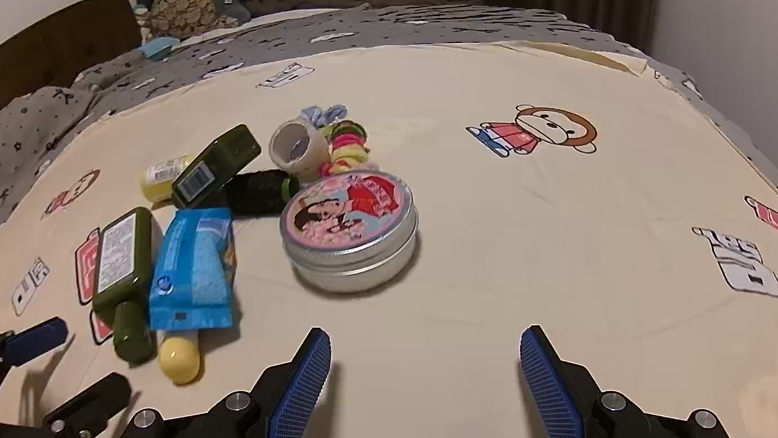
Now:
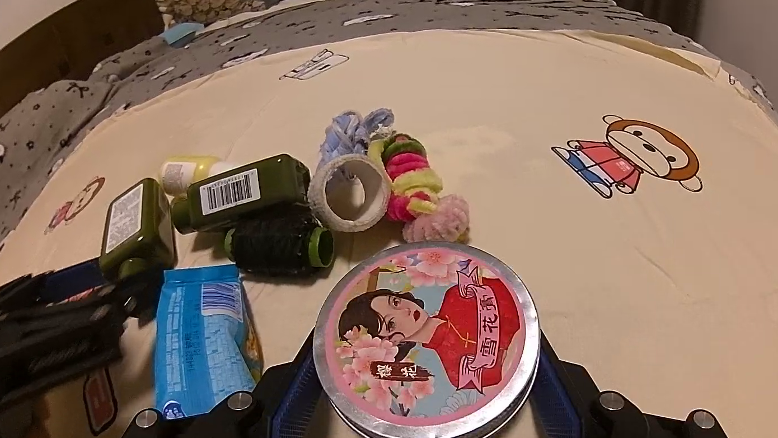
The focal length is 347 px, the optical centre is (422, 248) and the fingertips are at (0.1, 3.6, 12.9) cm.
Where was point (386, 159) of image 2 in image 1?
[331, 138]
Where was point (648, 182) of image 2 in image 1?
[544, 147]
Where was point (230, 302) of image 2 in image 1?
[219, 225]
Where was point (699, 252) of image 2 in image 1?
[583, 190]
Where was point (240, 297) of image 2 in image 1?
[228, 225]
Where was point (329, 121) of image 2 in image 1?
[299, 112]
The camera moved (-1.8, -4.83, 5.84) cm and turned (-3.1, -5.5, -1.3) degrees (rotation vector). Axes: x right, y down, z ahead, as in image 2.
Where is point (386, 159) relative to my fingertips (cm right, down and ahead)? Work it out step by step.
In image 1: (331, 138)
Lens distortion: too large to triangulate
Depth by eye ~ 17.1 cm
Right of the camera = (x - centre x) * depth / focal length = (386 - 422) * 17.1 / 347 = -1.8 cm
Down from the camera = (y - centre y) * depth / focal length = (159 - 248) * 17.1 / 347 = -4.4 cm
From the fingertips = (right, down, depth) - fingertips = (-1.8, -4.4, 17.1) - (0.1, 3.6, 12.9) = (-1.9, -8.0, 4.2) cm
If I closed now, would that point be between the fingertips? no
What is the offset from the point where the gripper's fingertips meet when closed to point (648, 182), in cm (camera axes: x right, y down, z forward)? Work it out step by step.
In image 1: (544, 147)
Lens distortion: too large to triangulate
Depth by eye ~ 17.4 cm
Right of the camera ~ 13.7 cm
Down from the camera ~ -4.0 cm
From the fingertips = (right, down, depth) - fingertips = (13.7, -4.0, 17.4) - (0.1, 3.6, 12.9) = (13.6, -7.6, 4.5) cm
If I closed now, would that point be between the fingertips? no
